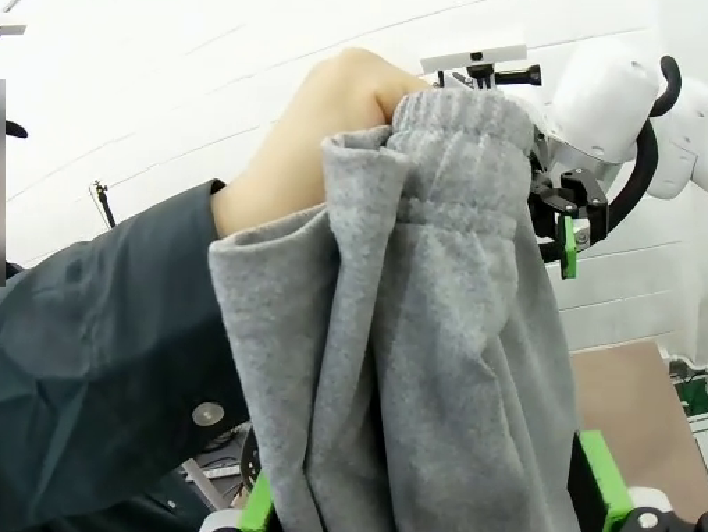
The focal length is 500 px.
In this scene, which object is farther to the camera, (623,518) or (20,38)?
(20,38)

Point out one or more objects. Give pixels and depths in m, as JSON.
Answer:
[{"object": "training pants", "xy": [422, 407], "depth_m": 0.110}]

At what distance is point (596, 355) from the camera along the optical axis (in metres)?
0.81

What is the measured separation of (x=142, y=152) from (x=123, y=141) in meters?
0.12

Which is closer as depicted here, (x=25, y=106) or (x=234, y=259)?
(x=234, y=259)

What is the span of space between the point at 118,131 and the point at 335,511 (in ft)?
7.08

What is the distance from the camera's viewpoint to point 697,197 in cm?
138.1

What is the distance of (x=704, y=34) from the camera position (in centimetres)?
124.6

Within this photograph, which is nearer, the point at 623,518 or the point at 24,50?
the point at 623,518

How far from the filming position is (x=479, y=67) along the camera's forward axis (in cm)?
33.7

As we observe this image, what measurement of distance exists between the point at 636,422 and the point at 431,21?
136.6 centimetres

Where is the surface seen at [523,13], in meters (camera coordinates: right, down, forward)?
(0.538, -0.826, 1.430)

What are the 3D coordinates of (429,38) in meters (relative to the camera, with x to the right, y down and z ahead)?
(0.240, -0.752, 1.535)

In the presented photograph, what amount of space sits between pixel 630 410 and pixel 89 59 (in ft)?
7.31

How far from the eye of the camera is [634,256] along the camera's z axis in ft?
5.02

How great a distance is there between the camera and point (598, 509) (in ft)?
0.30

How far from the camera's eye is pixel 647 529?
78mm

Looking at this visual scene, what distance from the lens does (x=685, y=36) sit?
4.179 feet
